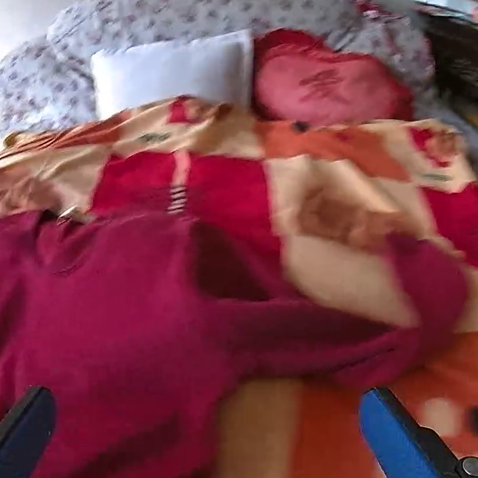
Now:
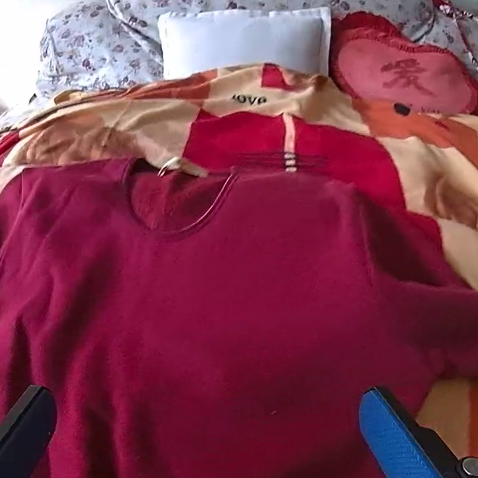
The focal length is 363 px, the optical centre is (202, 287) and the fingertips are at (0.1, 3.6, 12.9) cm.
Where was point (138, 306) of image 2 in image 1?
[36, 329]
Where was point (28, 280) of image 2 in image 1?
out of view
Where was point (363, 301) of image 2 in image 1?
[184, 317]
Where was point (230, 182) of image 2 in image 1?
[104, 226]
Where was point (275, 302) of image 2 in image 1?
[122, 320]
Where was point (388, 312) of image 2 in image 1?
[202, 325]
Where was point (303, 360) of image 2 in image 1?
[138, 364]
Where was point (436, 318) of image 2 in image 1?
[247, 328]
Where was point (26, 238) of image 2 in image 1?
out of view
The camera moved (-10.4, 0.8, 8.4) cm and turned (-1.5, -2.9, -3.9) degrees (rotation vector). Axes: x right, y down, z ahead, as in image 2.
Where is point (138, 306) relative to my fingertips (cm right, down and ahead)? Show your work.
Match in image 1: (36, 329)
Lens distortion: too large to triangulate
Depth ≈ 25.8 cm
Right of the camera = (x − centre x) × depth / focal length = (138 − 202) × 25.8 / 363 = -4.5 cm
Down from the camera = (y − centre y) × depth / focal length = (306 − 287) × 25.8 / 363 = 1.4 cm
Offset = (right, down, depth) − fingertips = (-4.5, 1.4, 25.8) − (0.1, 3.6, 12.9) = (-4.6, -2.2, 12.9) cm
Is that point where the fingertips would close? no
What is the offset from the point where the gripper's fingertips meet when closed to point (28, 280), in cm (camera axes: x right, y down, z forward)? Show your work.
Match in image 1: out of view, so can't triangulate
Depth ≈ 28.1 cm
Right of the camera ≈ -14.7 cm
Down from the camera ≈ -0.6 cm
Offset = (right, down, depth) − fingertips = (-14.7, -0.6, 28.1) − (0.1, 3.6, 12.9) = (-14.8, -4.2, 15.2) cm
Is that point where the fingertips would close? no
